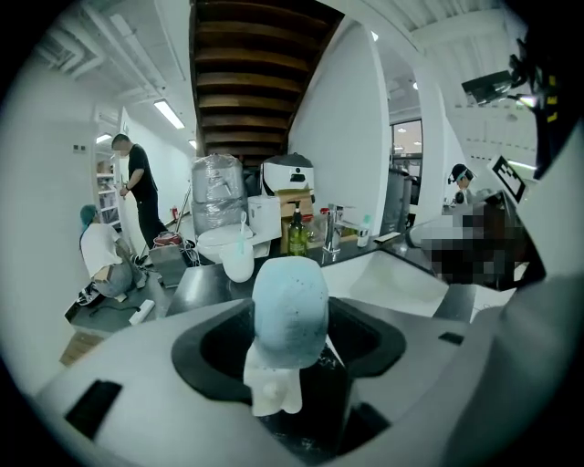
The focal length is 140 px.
| the spot at (340, 163) distance from viewpoint (mm) | 1163 |
| closer to viewer the spot at (208, 178) vs the spot at (186, 276) | spot at (186, 276) |
| distance from camera to the spot at (198, 147) (mm) | 1602 |
| the spot at (359, 212) camera distance (mm) | 1070 |
| depth of the spot at (315, 189) (mm) | 1623 |
| the spot at (340, 230) z distance from camera (mm) | 466 |
